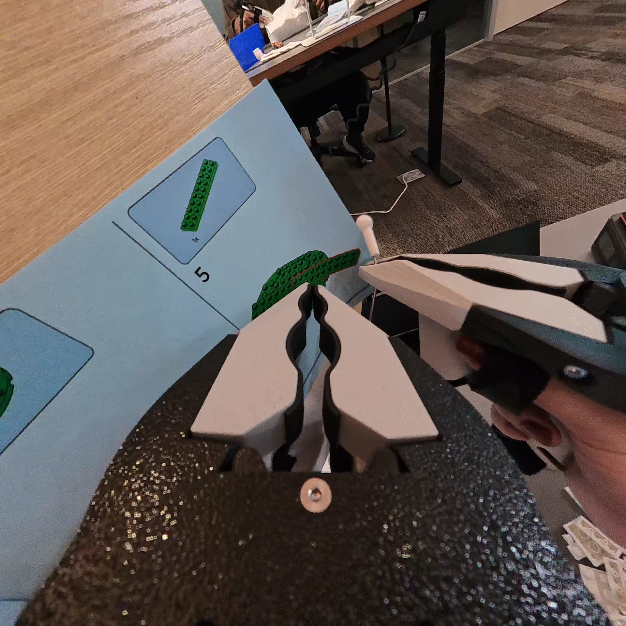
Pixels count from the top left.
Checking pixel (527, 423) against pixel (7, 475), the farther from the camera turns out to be pixel (527, 423).
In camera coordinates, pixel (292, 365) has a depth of 8.3 cm.
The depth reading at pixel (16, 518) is 7.2 cm.
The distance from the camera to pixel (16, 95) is 6.8 cm.
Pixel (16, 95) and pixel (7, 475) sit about 10.0 cm from each other.
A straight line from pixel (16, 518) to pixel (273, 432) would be 7.5 cm long.
